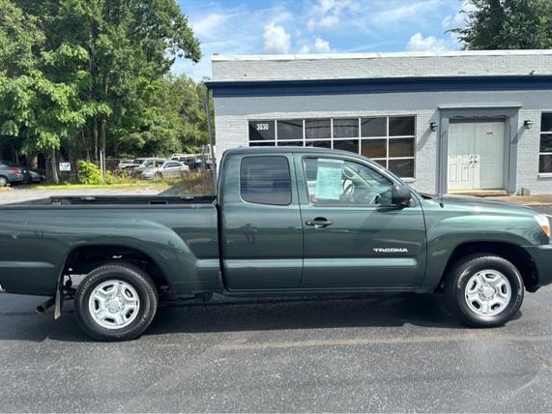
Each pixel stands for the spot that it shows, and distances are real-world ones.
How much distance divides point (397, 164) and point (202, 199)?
1209 centimetres

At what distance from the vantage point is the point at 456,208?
444 centimetres

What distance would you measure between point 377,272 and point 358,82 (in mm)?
12442

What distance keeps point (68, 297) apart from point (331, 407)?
2954 millimetres

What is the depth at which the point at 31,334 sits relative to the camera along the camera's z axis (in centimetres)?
455

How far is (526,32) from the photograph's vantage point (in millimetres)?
24220

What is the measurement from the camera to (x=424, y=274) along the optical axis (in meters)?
4.41

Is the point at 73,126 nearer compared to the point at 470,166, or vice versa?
the point at 470,166

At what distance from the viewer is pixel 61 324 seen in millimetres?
4785

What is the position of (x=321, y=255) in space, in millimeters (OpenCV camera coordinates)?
(434, 466, 4315)

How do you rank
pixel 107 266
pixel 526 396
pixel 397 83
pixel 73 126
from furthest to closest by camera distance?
pixel 73 126, pixel 397 83, pixel 107 266, pixel 526 396

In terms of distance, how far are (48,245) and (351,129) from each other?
13223 mm

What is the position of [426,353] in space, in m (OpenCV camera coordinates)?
(1.32, 1.28, 3.97)

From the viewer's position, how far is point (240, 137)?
51.8ft

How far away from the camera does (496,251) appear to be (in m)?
4.63

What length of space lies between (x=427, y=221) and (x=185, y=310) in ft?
9.38

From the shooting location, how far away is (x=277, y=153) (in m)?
4.50

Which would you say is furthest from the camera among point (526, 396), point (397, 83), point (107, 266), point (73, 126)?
point (73, 126)

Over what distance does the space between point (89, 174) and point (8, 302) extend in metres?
22.1

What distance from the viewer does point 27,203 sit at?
4.76 meters

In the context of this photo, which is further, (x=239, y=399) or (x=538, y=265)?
(x=538, y=265)

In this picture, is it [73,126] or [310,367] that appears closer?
[310,367]

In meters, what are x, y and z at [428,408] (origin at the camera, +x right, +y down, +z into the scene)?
(1.05, 1.39, 3.12)
